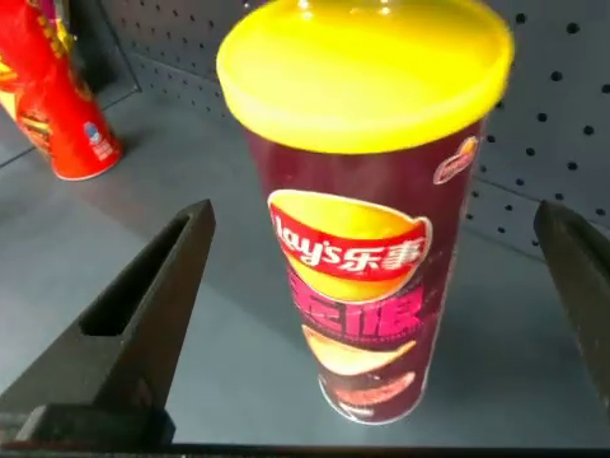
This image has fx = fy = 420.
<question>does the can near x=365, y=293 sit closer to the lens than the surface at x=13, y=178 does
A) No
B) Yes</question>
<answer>B</answer>
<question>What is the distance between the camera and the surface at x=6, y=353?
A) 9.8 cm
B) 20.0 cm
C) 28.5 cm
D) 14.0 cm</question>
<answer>C</answer>
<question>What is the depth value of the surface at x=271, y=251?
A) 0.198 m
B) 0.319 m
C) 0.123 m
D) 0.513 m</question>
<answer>B</answer>
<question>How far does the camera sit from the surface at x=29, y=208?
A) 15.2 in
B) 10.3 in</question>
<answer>A</answer>
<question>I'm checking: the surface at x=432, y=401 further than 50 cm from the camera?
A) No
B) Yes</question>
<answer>A</answer>
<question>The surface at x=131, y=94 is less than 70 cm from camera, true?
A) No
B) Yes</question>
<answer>B</answer>
